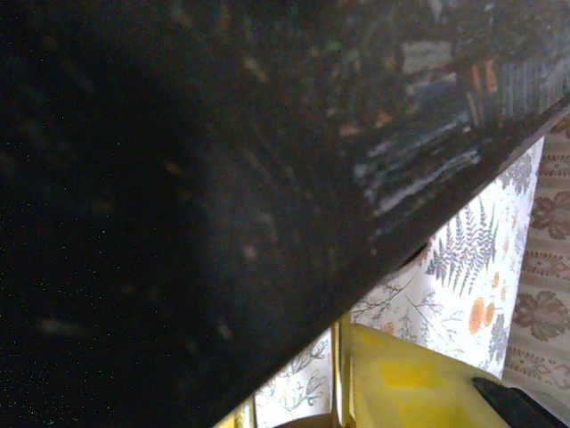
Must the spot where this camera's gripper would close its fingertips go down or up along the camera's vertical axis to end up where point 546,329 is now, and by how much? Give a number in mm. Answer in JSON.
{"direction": "down", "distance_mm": 122}

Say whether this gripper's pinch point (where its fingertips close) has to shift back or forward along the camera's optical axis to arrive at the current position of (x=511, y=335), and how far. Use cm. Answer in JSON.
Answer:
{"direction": "forward", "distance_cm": 40.3}

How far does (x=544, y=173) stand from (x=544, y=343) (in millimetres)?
239

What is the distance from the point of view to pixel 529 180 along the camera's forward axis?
432 mm

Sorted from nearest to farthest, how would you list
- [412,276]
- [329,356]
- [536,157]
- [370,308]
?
1. [329,356]
2. [370,308]
3. [412,276]
4. [536,157]

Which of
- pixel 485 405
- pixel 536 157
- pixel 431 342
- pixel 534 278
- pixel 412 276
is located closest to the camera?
pixel 485 405

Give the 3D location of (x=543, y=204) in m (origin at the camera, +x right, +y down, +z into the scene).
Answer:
(0.368, -0.014, 0.495)

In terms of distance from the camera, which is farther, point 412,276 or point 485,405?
point 412,276

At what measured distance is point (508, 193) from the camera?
15.22 inches

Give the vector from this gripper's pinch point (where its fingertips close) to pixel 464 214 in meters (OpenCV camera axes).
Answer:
(0.158, -0.034, 0.218)

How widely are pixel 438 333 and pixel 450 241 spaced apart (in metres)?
0.083

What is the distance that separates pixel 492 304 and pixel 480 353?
0.056 meters

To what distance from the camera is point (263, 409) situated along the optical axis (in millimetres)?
174

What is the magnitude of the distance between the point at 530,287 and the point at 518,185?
0.578 ft

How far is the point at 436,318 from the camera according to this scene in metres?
0.298

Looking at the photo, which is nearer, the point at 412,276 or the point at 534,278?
the point at 412,276

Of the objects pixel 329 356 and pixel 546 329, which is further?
pixel 546 329

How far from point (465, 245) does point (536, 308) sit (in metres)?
0.264

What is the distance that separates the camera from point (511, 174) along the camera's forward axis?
0.385m

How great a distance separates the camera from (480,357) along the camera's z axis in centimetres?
38.7

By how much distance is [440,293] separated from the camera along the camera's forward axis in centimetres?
29.7

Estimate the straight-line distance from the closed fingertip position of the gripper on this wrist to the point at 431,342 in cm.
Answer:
24.9

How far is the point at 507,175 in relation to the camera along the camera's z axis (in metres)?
0.375

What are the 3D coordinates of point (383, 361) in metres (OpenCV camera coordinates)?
(0.020, 0.030, 0.071)

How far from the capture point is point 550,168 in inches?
19.51

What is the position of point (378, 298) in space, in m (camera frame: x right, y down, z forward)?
(0.061, 0.056, 0.233)
